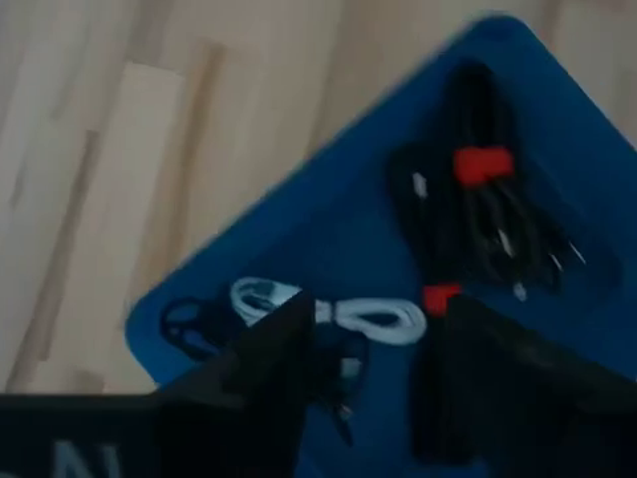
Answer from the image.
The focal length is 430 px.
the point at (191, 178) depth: 286 mm
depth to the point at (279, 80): 284 mm
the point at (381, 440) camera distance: 267 mm
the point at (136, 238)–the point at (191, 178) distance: 53 mm
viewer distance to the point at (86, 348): 287 mm
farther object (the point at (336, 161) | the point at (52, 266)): the point at (52, 266)
